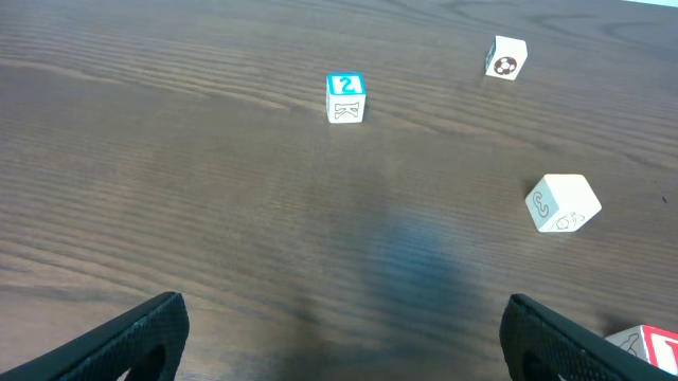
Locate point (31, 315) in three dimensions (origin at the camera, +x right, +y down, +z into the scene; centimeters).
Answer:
(-17.7, 7.1, 19.4)

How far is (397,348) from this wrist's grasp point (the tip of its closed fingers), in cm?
11.9

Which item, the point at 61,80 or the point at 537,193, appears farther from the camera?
the point at 61,80

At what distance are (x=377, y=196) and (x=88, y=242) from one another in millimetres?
198

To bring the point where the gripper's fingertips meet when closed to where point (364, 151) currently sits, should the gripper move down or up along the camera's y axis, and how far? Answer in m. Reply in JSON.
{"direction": "up", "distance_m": 0.066}

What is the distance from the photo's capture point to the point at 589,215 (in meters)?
0.229

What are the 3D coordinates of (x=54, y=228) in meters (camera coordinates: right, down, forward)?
(-0.192, 0.025, 0.228)

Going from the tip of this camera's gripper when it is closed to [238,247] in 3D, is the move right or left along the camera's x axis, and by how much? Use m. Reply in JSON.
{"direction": "left", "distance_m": 0.067}

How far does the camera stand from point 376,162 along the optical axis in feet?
0.914

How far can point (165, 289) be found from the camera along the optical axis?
208mm

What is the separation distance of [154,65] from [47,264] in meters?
0.212

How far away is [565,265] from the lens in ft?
0.761

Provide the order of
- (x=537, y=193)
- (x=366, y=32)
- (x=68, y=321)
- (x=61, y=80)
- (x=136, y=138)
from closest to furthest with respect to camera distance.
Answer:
(x=68, y=321) < (x=537, y=193) < (x=136, y=138) < (x=61, y=80) < (x=366, y=32)

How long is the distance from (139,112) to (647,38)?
590 millimetres

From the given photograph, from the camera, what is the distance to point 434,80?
34.9cm

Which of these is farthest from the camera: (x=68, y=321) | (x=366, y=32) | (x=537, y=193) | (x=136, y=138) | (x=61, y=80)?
(x=366, y=32)

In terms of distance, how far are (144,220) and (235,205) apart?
0.201ft

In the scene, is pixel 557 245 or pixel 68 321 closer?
pixel 68 321

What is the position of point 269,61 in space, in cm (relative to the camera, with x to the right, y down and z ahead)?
(-7.4, -13.3, 35.3)

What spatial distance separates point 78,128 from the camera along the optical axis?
28.2cm

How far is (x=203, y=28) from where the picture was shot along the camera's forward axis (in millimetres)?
385

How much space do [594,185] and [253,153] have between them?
0.277 metres

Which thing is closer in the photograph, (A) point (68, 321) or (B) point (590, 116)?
(A) point (68, 321)

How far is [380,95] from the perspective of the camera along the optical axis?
33.0 centimetres

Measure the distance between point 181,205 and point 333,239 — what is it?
0.110m

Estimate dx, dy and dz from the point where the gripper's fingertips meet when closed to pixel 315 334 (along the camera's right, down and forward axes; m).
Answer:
(-0.014, 0.049, 0.102)

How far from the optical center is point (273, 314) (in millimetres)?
203
